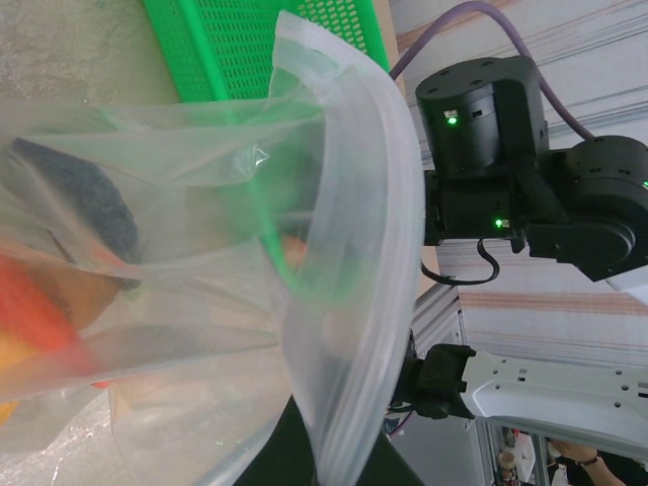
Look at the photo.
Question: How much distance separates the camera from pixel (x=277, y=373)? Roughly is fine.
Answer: About 0.45 m.

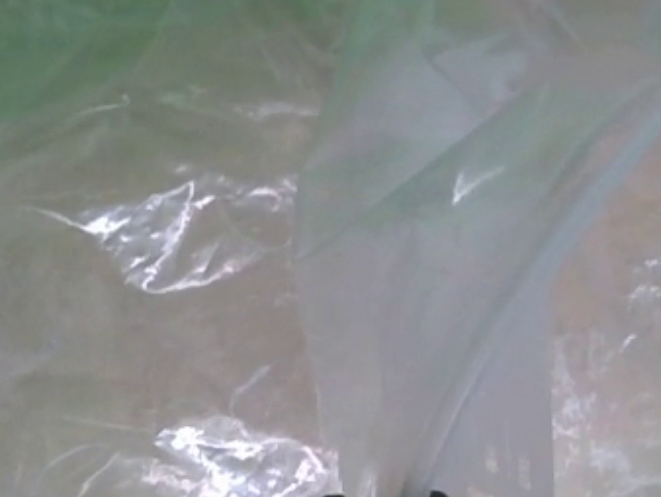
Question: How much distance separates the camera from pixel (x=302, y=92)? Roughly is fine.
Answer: About 0.27 m.

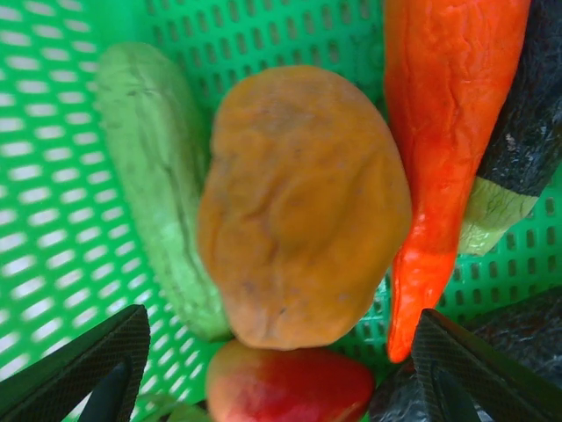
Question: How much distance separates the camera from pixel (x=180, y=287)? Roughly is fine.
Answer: About 0.13 m.

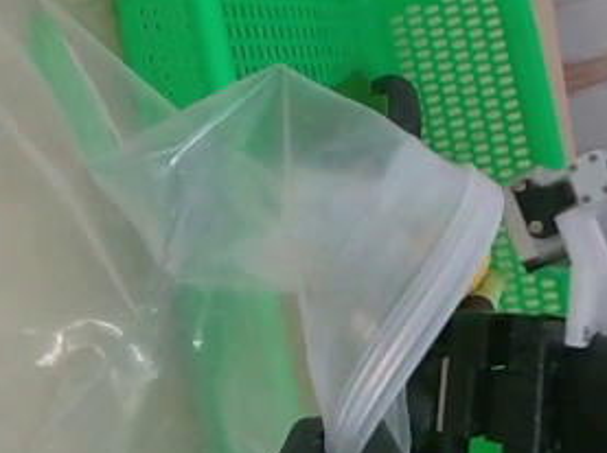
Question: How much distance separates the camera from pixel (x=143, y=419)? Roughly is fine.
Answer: About 0.40 m.

